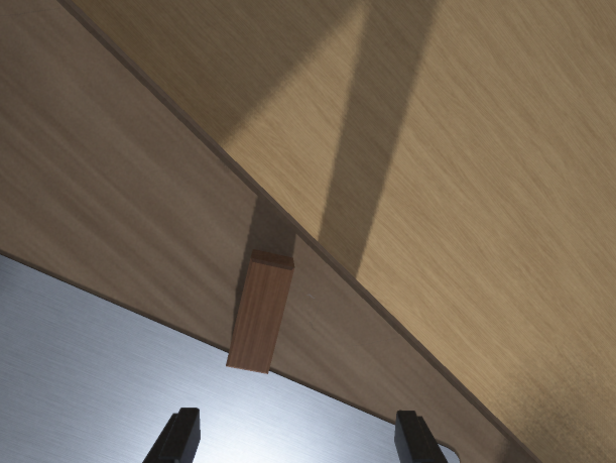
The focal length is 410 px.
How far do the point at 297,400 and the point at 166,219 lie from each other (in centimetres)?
10.2

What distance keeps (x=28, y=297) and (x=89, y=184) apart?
55 millimetres

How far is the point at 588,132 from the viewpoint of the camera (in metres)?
0.863

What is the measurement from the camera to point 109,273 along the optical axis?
17.4 centimetres

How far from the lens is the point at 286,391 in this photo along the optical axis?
0.189 m

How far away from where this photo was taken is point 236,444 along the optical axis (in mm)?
192

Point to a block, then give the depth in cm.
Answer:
(260, 312), 16.3 cm

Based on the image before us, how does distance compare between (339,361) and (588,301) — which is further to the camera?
(588,301)

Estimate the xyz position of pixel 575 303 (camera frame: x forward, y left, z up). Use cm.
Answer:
(93.3, -61.4, -16.5)

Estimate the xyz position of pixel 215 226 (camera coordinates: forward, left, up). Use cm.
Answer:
(17.4, 3.9, 0.2)

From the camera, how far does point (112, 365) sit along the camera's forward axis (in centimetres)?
18.0

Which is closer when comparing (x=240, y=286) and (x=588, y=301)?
(x=240, y=286)

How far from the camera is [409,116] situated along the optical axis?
0.829 m

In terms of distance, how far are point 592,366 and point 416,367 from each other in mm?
1028

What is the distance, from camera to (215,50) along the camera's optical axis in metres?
0.779

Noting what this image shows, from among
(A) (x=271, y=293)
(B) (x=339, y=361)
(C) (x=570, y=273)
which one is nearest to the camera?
(A) (x=271, y=293)

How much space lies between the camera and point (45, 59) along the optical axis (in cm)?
15.7

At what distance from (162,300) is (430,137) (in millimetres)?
767
